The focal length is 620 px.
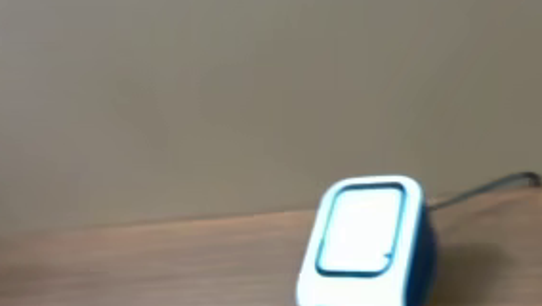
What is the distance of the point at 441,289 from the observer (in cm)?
50.1

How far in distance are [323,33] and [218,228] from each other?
0.287 metres

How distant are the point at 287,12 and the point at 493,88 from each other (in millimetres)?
192

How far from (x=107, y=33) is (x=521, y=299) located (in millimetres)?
463

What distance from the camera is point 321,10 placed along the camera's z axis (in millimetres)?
532

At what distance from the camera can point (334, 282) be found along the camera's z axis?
0.471m

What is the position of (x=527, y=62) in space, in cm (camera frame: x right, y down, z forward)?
(21.1, -7.4, 48.3)

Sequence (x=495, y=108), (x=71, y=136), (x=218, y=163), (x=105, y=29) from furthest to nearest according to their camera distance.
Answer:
(x=71, y=136) > (x=218, y=163) > (x=105, y=29) > (x=495, y=108)

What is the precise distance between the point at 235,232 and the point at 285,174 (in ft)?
0.306

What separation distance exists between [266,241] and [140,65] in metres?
0.223

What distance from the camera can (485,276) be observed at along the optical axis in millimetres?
490

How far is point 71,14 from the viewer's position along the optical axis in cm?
65.1

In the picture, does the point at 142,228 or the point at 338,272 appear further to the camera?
the point at 142,228

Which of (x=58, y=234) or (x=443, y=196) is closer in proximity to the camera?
(x=443, y=196)

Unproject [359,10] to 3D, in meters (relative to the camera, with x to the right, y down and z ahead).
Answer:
(0.076, -0.121, 0.517)

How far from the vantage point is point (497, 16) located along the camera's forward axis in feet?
1.540

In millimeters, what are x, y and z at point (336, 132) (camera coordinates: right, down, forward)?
(66, -20, 609)

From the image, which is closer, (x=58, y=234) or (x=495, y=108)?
(x=495, y=108)

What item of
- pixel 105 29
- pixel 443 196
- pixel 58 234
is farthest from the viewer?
pixel 58 234

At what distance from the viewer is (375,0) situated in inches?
19.89

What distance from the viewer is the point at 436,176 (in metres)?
0.592

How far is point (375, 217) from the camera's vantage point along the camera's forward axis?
0.485m

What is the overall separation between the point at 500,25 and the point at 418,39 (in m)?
0.070
